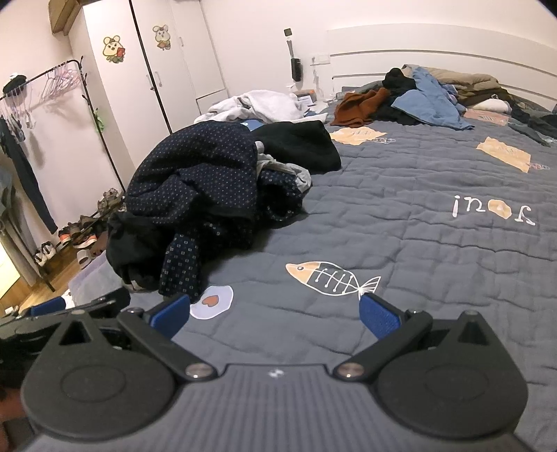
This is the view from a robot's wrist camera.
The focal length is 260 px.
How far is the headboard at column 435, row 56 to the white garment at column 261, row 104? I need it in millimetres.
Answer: That's roughly 1149 millimetres.
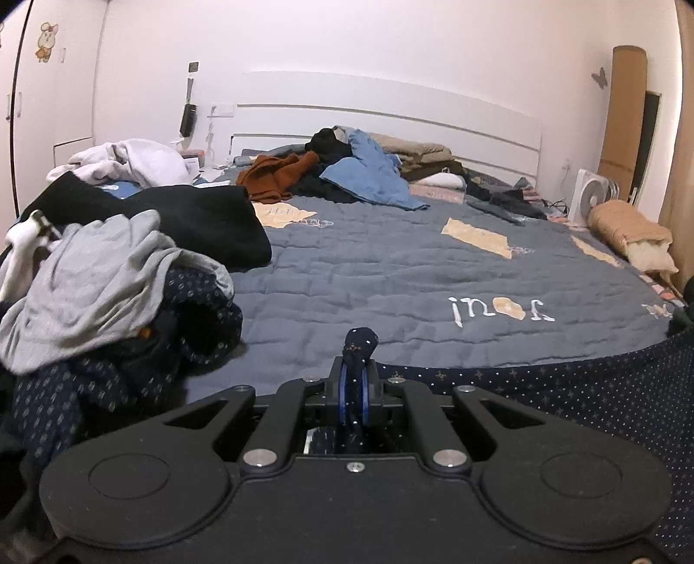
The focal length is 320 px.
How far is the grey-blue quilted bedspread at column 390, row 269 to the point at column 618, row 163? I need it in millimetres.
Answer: That's roughly 1921 millimetres.
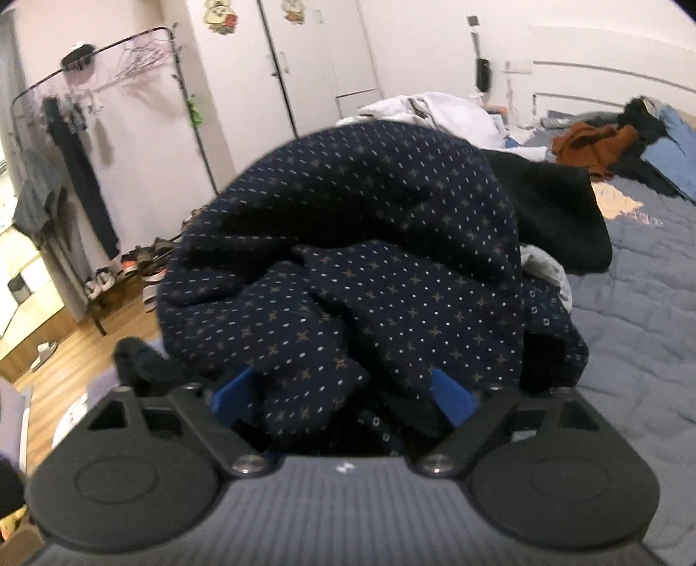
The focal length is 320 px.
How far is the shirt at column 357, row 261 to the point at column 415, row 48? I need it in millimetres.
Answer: That's roughly 2042 millimetres.
